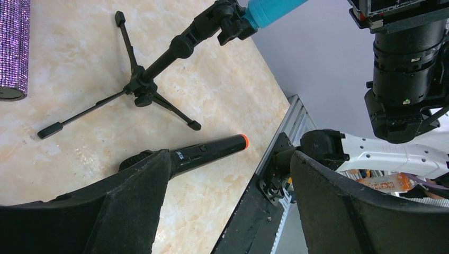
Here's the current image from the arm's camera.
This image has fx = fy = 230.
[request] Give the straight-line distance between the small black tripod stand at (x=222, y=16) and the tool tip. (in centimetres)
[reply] 13.0 cm
